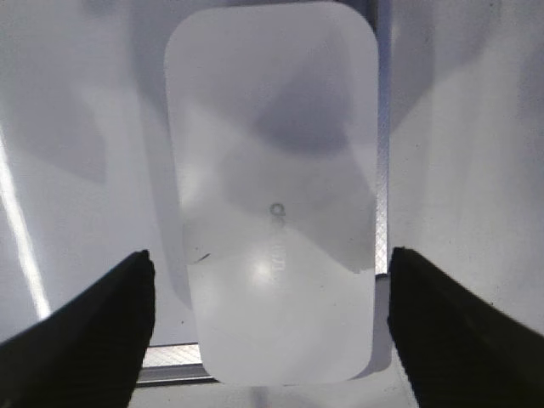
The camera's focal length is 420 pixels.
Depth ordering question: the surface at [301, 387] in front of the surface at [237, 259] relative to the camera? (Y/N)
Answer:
N
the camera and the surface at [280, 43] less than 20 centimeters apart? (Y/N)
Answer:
Y
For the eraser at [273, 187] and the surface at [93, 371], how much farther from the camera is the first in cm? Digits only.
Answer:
4.4
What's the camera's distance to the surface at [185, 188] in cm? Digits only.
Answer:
12.8
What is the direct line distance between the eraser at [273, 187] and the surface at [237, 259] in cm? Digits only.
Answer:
2.7
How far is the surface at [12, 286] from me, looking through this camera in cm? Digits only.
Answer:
17.7
